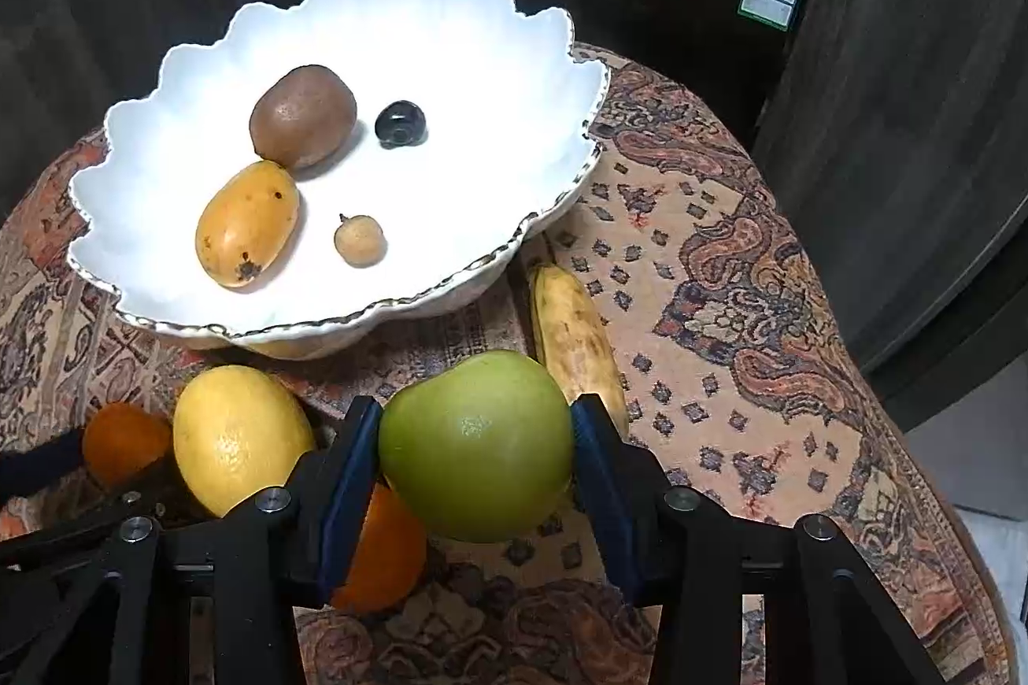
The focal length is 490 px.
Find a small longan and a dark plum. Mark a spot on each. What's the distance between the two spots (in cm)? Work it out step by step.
Small longan: pixel (359, 241), depth ≈ 21.7 cm
Dark plum: pixel (400, 123), depth ≈ 26.1 cm
Offset in the image plane ≈ 7.1 cm
Depth offset = 26.1 − 21.7 = 4.4 cm
Total distance = √(offset in the image plane² + depth offset²) = √(7.1² + 4.4²) = 8.4 cm
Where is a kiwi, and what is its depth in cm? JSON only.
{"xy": [304, 116], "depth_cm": 23.7}
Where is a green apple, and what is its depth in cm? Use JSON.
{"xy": [477, 449], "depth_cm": 9.8}
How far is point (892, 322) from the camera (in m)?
0.456
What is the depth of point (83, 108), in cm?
38.1
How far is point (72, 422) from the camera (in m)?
0.185
